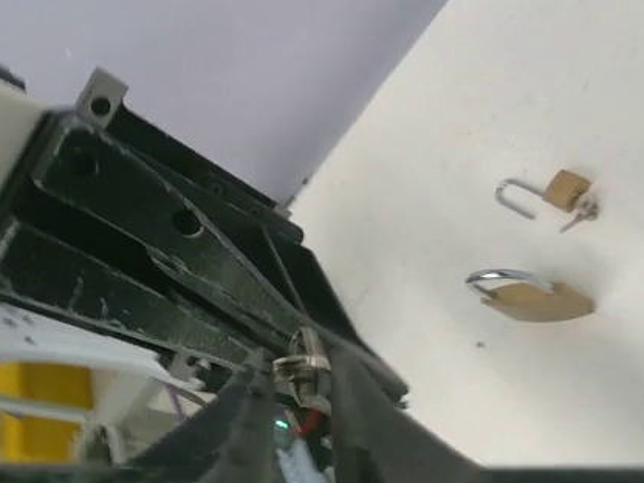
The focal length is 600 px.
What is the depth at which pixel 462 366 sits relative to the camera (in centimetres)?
52.1

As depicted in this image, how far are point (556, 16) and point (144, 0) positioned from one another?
0.426 metres

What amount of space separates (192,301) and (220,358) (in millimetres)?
19

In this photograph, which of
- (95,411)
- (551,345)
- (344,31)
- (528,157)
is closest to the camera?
(551,345)

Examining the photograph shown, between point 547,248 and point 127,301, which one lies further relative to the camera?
point 547,248

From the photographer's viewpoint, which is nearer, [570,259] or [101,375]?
[570,259]

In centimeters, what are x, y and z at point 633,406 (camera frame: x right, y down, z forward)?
(21.5, 11.4, 40.9)

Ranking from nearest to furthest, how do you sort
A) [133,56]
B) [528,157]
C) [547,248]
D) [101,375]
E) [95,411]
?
[547,248] < [528,157] < [133,56] < [95,411] < [101,375]

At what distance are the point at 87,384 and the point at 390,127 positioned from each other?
8.561ft

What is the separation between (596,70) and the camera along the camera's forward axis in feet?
1.745

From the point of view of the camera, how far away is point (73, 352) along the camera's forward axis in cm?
51.8

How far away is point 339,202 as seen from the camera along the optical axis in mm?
728

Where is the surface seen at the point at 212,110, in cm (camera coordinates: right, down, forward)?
(-13.9, -16.5, 77.6)

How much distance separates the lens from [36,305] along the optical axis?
177mm

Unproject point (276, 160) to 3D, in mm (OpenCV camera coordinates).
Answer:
(-64, -112, 853)

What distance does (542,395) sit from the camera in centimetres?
45.9

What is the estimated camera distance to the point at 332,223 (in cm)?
72.6

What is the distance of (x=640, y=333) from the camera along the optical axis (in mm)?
425

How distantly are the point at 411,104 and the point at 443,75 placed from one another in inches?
1.86

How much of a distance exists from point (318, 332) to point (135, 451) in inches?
35.56

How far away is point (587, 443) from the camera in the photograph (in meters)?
0.421

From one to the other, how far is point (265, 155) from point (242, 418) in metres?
0.765

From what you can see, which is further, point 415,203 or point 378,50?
point 378,50
